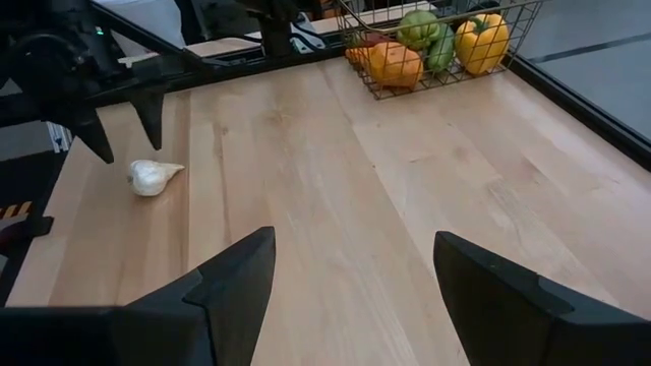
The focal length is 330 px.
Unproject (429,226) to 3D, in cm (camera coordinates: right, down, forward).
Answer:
(11.0, 4.5, 35.9)

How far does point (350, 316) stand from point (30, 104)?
393 mm

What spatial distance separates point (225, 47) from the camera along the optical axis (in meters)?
0.676

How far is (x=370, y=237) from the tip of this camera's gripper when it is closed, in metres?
0.251

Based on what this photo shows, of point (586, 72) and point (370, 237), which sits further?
point (586, 72)

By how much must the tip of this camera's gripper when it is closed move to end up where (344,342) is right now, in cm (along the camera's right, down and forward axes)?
(0.3, 11.8, 17.6)

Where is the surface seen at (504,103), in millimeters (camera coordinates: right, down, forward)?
(265, -123, 496)

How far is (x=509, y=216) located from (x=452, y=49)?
31.1 cm

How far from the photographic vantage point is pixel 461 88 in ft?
1.736

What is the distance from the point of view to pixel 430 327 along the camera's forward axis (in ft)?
0.943

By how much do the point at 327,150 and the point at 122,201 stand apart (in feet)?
0.888

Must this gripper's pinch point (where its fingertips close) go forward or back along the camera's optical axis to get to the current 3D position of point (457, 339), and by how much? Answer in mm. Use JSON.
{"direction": "forward", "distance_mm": 170}

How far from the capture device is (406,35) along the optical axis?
543mm

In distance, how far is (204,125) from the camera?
514 millimetres

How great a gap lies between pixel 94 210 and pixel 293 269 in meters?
0.274

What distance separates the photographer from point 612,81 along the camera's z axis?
6.406 ft

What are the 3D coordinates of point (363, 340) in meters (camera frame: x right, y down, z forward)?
(0.030, 0.135, 0.285)

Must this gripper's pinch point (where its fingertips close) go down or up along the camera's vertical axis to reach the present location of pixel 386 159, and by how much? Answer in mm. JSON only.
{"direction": "up", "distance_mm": 52}

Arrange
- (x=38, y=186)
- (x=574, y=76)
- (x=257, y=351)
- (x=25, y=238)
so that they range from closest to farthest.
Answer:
1. (x=257, y=351)
2. (x=25, y=238)
3. (x=38, y=186)
4. (x=574, y=76)

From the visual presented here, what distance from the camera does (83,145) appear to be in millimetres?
502

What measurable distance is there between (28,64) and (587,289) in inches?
21.62

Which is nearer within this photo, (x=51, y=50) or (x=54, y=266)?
(x=51, y=50)

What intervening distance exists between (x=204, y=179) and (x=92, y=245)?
14.5 centimetres

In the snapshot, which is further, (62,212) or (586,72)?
(586,72)

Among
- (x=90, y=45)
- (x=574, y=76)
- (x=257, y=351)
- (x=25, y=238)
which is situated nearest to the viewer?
(x=257, y=351)

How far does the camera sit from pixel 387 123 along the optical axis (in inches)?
19.02

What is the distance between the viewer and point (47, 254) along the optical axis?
36.9 centimetres
